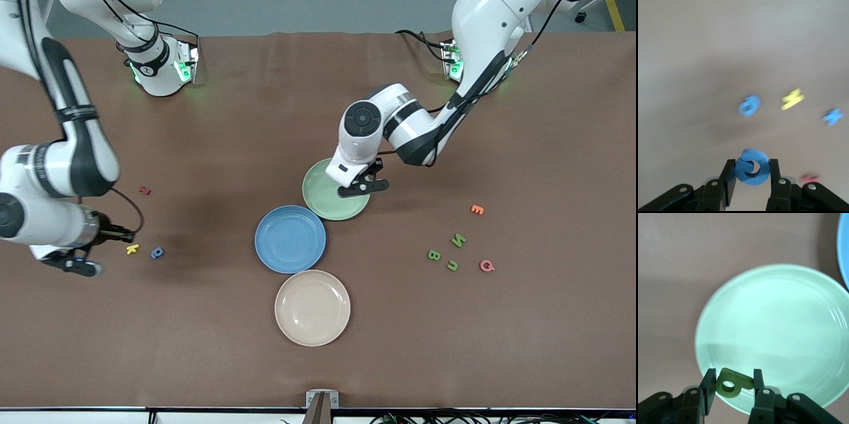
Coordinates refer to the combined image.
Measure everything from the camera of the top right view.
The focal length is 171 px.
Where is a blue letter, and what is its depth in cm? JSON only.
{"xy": [752, 167], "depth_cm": 15.4}
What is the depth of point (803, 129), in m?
0.316
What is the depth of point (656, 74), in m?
0.269
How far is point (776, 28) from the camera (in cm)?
25.7
